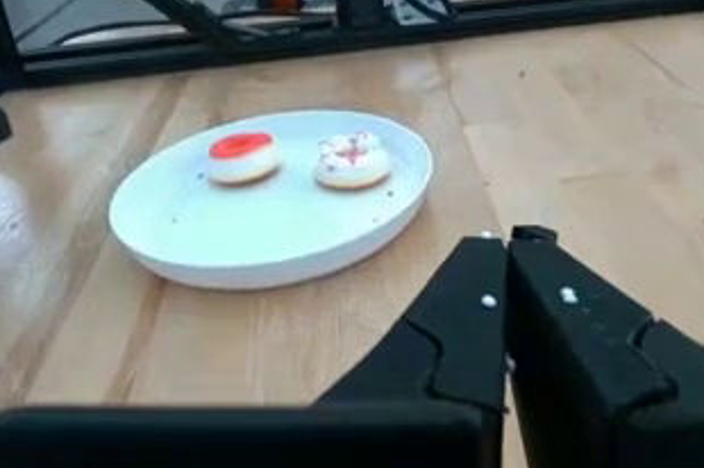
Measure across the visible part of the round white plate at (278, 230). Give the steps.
Actual size ≈ 18.7 cm
Opposite edges: (114, 232), (433, 168)
Size in the image = √((433 - 114)² + (232 - 168)²) = 325 px
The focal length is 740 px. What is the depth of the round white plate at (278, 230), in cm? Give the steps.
Distance = focal length × actual size / size in the image = 740 × 18.7 / 325 = 42.6 cm
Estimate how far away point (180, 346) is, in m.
0.350
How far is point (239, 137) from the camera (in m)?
0.500
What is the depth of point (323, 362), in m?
0.332
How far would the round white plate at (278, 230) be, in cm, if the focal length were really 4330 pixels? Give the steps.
Distance = focal length × actual size / size in the image = 4330 × 18.7 / 325 = 249.1 cm
